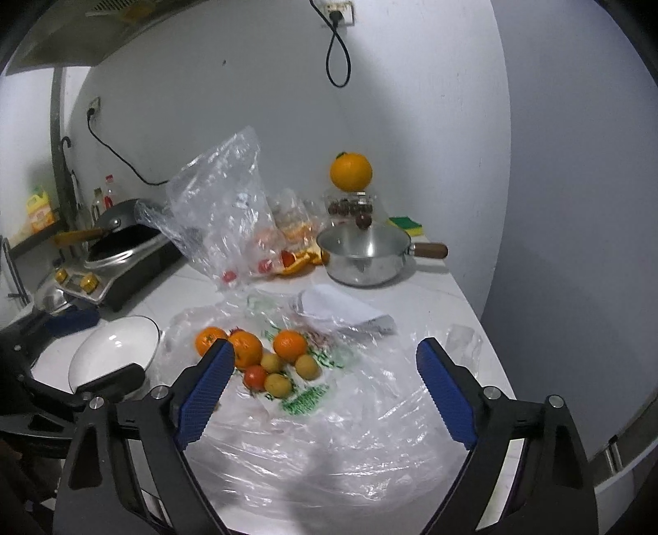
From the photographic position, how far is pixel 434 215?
2.164 feet

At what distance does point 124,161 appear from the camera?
2.161ft

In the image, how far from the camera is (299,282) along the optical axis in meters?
0.454

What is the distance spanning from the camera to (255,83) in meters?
0.537

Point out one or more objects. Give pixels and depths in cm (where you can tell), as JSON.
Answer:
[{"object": "clear box", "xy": [351, 205]}, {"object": "lidded steel pot", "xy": [364, 255]}, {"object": "cooker", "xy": [119, 243], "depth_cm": 45.7}, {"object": "white bowl", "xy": [152, 329], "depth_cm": 30.8}, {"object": "flattened clear plastic bag", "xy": [350, 432]}]

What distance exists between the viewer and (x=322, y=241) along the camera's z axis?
17.85 inches

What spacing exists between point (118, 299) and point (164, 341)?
249 mm

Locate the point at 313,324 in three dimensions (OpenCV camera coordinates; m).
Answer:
(-0.014, 0.063, 0.284)

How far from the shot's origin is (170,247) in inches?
20.14

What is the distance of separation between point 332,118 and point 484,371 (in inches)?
24.84

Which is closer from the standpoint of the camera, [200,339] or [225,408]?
[225,408]

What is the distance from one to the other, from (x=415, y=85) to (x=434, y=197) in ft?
1.035

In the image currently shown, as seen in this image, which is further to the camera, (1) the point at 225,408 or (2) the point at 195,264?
(2) the point at 195,264

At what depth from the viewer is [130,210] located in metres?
0.519

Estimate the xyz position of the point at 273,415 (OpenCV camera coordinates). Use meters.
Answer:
(-0.053, 0.151, 0.227)

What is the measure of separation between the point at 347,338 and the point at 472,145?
62.1 cm

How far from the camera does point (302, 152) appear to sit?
62.3cm

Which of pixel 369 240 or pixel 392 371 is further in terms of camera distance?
pixel 369 240
